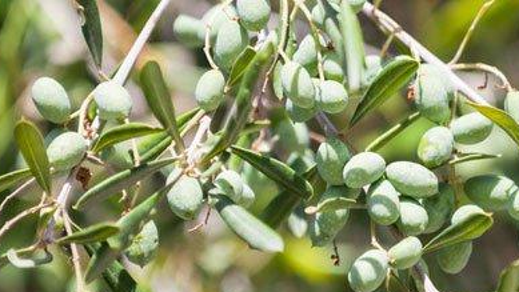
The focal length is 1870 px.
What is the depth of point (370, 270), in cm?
64.0
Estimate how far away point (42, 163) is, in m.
0.62
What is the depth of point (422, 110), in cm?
66.2
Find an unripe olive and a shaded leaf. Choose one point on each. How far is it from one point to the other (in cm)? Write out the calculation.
Unripe olive: at (432, 95), depth ≈ 65.7 cm
Shaded leaf: at (34, 152), depth ≈ 62.2 cm
Offset across the image ≈ 13.6 cm
Depth offset = 65.7 - 62.2 = 3.5 cm
Straight-line distance = √(offset across the image² + depth offset²) = √(13.6² + 3.5²) = 14.0 cm
